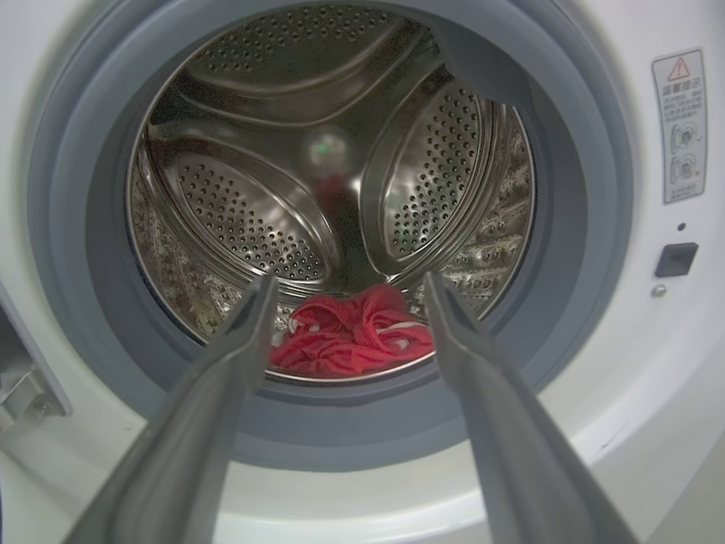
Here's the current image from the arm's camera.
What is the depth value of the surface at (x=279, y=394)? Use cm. 34.5 centimetres
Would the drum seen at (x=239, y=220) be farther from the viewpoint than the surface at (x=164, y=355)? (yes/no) yes
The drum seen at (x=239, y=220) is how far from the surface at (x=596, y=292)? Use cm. 51.9 centimetres
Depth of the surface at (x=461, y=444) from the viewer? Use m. 0.303 metres
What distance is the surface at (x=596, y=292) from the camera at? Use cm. 23.3 centimetres
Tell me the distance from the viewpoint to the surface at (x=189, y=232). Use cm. 59.8 centimetres
